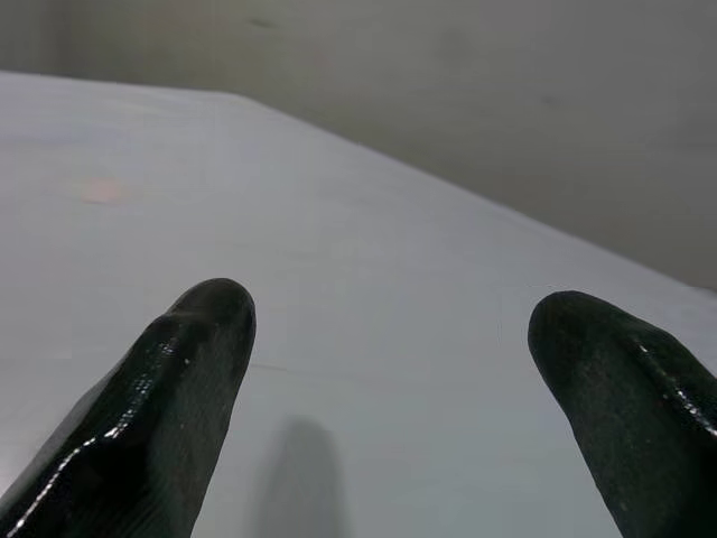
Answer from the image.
From where the picture was taken, pixel (x=632, y=332) is about 7.5 cm away.
From where the picture was taken, pixel (x=602, y=483) is about 7.8 cm away.
From where the picture was taken, pixel (x=362, y=45) is about 87.1 cm away.
From where the picture was taken, pixel (x=409, y=62) is about 84.2 cm away.
From where the picture was taken, pixel (x=327, y=409) is about 18.9 cm away.
From where the picture was taken, pixel (x=168, y=354) is about 6.7 cm away.
Pixel (x=602, y=483) lies at a distance from pixel (x=632, y=332) of about 2.7 cm.
From where the picture was taken, pixel (x=195, y=492) is about 7.1 cm away.
